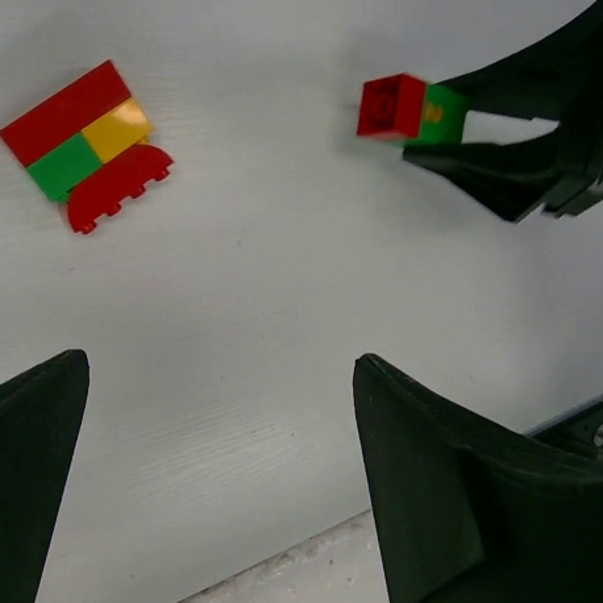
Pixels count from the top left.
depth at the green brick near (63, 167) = 10 inches
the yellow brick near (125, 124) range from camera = 10 inches
